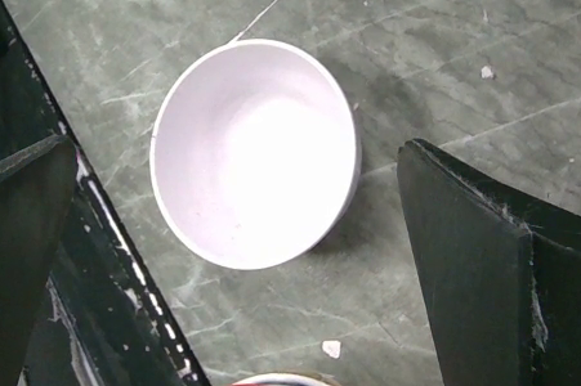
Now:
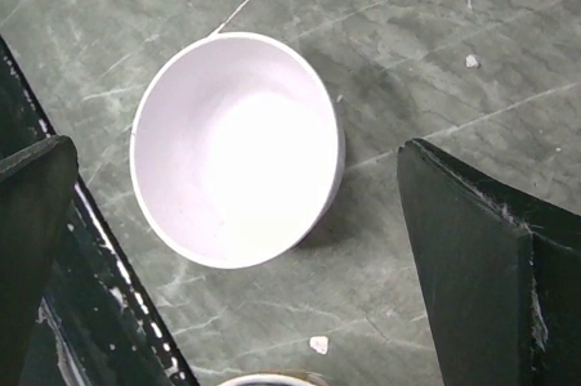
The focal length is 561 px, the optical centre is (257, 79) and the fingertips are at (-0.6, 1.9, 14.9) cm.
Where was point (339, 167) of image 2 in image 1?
[355, 174]
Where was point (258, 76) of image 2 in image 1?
[276, 83]
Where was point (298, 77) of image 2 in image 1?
[316, 85]
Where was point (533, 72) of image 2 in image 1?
[548, 84]
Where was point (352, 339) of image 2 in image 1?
[364, 343]
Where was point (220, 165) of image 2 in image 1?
[237, 170]
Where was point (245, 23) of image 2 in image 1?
[264, 32]
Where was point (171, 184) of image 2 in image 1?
[190, 187]
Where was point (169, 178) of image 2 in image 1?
[187, 181]
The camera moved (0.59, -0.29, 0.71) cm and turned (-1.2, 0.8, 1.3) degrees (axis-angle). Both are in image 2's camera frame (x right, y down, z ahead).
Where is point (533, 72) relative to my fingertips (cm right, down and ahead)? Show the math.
Match in image 1: (548, 84)
Lens distortion: small
Without the rotation = (548, 84) rotated by (1.2, -0.8, -1.3) degrees = (538, 66)
Disparity in y = 66 - 72 = -6 px, too small to triangulate
Depth ≈ 26.0 cm
Right of the camera = (x - centre x) * depth / focal length = (533 - 257) * 26.0 / 561 = 12.8 cm
Down from the camera = (y - centre y) * depth / focal length = (72 - 79) * 26.0 / 561 = -0.3 cm
Offset = (right, down, depth) - fingertips = (12.8, -0.3, 26.0) - (-0.6, 1.9, 14.9) = (13.4, -2.2, 11.1) cm
Is that point where the fingertips would close? no
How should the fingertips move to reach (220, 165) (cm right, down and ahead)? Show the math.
Match in image 1: (237, 170)
Lens distortion: small
Without the rotation = (237, 170) rotated by (1.2, -0.8, -1.3) degrees = (231, 159)
Disparity in x = 231 - 220 = 11 px
Pixels from centre = 231 - 257 = -26 px
Depth = (focal length * move right - pixels from centre * move ahead) / disparity = (561 * 0.59 - (-26) * 0.71) / 11 = (330.99 - (-18.46)) / 11 = 349.45 / 11 = 31.8 cm
Right of the camera = (x - centre x) * depth / focal length = (220 - 257) * 31.8 / 561 = -2.1 cm
Down from the camera = (y - centre y) * depth / focal length = (165 - 79) * 31.8 / 561 = 4.9 cm
Offset = (right, down, depth) - fingertips = (-2.1, 4.9, 31.8) - (-0.6, 1.9, 14.9) = (-1.5, 3.0, 16.9) cm
Is that point where the fingertips would close? no
